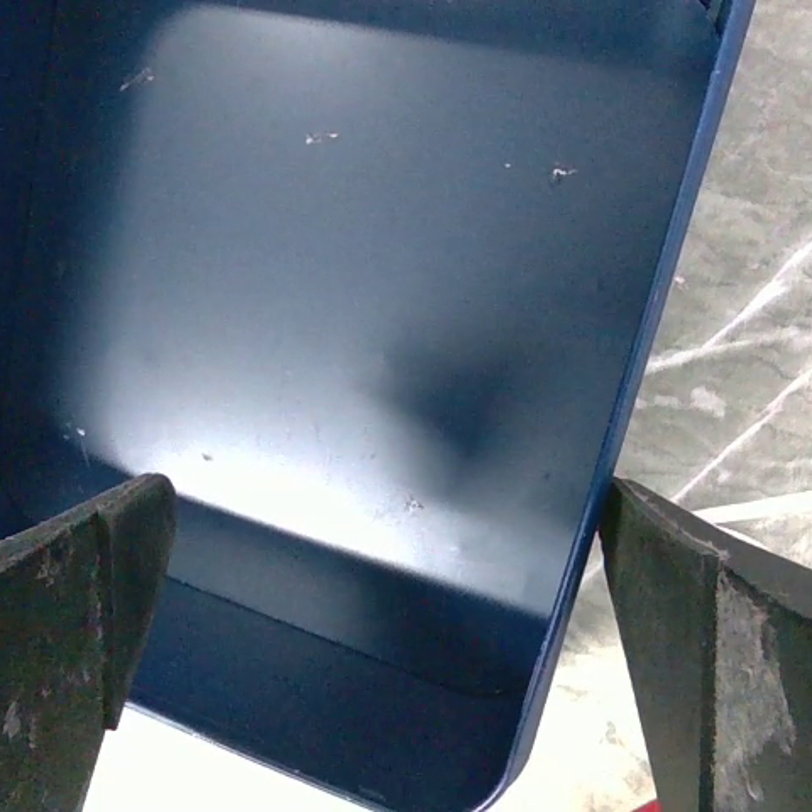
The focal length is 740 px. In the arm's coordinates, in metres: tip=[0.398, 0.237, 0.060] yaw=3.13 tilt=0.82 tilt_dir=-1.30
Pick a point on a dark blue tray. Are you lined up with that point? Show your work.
Dark blue tray: at (266, 237)
Where the gripper would land if lowered vertically: (442, 457)
Error right in the picture ≈ -0.050 m
Error up in the picture ≈ 0.059 m
Picture right, in the arm's axes = (cos(yaw), sin(yaw)) = (cos(3.13), sin(3.13)) = (-1.000, 0.012)
Picture up, in the arm's axes = (-sin(yaw), cos(yaw)) = (-0.012, -1.000)
Move = error right × picture right + error up × picture up = -0.050 × (-1.000, 0.012) + 0.059 × (-0.012, -1.000) = (0.049, -0.060) m
New position = tip + move = (0.398, 0.237) + (0.049, -0.060) = (0.447, 0.177) m
Distance to move = √(0.049² + (-0.060)²) = 0.077 m
Lined up (within 0.02 m)? 0.077 ≥ 0.02, so no
